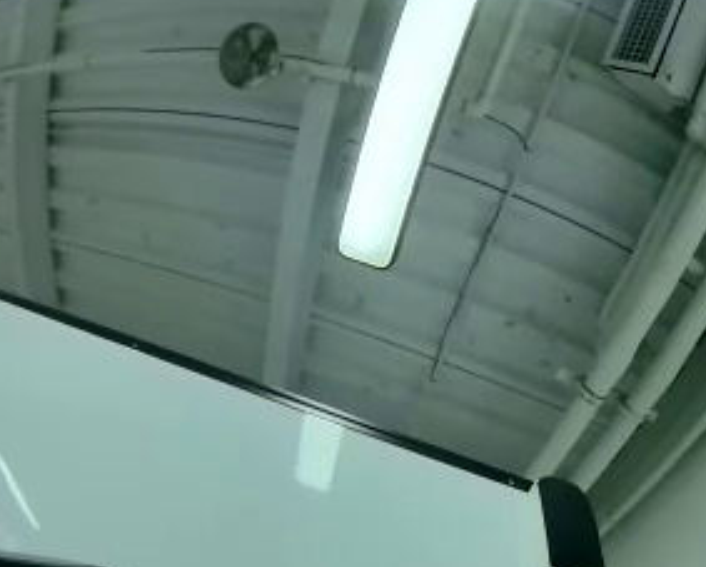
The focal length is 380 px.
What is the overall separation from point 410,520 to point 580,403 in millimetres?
1057

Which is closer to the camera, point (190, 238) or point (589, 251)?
point (589, 251)

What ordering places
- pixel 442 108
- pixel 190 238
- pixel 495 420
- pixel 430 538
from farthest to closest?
pixel 190 238 → pixel 495 420 → pixel 442 108 → pixel 430 538

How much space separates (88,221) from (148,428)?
81.20 inches

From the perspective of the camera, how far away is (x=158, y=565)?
199 mm

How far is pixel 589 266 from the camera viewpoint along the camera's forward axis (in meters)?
1.321

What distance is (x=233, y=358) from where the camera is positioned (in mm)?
1880

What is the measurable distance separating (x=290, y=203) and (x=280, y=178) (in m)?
0.256

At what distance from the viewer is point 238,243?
1.710 meters

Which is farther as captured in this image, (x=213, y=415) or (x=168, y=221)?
(x=168, y=221)

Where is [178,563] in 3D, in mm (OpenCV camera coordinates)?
(-131, 181, 205)

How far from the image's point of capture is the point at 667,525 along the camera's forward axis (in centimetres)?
88.9

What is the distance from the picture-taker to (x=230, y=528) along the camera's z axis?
24.1cm

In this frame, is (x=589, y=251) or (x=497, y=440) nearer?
(x=589, y=251)

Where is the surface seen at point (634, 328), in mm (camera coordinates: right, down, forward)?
(839, 76, 972)

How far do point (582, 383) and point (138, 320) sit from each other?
7.012 feet

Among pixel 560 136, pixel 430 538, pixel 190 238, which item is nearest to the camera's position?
pixel 430 538

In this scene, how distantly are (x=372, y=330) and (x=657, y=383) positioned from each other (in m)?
1.116

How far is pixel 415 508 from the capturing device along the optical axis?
292 mm

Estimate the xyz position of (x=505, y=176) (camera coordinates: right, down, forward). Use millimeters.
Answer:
(524, -406, 1352)

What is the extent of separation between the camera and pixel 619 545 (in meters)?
1.056

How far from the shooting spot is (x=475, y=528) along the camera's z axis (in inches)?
10.97

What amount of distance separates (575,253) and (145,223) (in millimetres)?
1868
